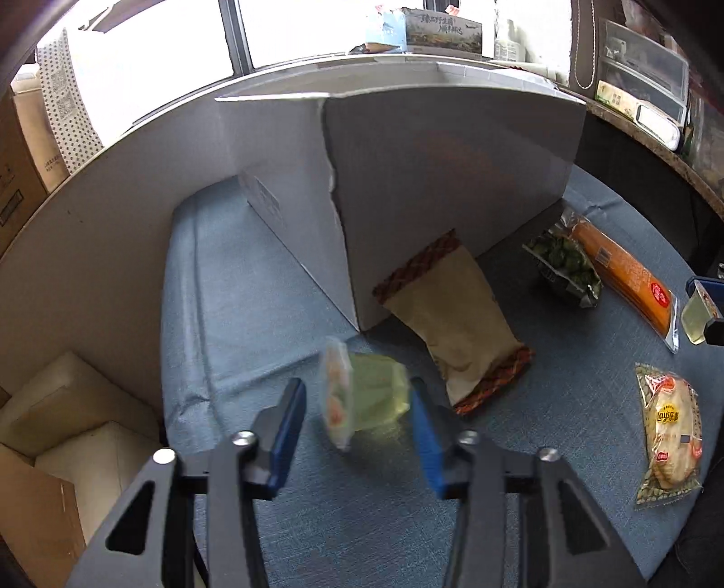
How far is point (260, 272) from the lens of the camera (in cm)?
19.3

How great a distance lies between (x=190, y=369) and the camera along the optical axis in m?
0.151

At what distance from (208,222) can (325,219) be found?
0.699ft

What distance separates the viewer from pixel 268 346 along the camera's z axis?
156mm

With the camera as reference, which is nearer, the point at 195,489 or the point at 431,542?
the point at 195,489

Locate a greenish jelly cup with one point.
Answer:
(366, 393)

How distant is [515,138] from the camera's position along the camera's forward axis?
11.4 cm

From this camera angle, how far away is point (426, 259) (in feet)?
0.431

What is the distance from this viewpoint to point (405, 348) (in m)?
0.148

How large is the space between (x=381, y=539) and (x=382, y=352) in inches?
3.79

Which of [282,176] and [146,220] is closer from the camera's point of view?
[282,176]

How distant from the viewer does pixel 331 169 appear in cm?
7.8

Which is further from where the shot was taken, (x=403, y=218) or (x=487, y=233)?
(x=487, y=233)

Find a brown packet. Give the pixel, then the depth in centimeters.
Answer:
(457,316), 13.1 centimeters

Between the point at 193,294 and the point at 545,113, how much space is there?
0.285 meters

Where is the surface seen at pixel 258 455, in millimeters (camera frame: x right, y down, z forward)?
(-29, 42, 71)

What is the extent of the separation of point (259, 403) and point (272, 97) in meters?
0.144

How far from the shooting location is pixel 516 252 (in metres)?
0.184

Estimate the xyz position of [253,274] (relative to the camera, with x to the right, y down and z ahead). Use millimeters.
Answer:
(-76, -28, 193)
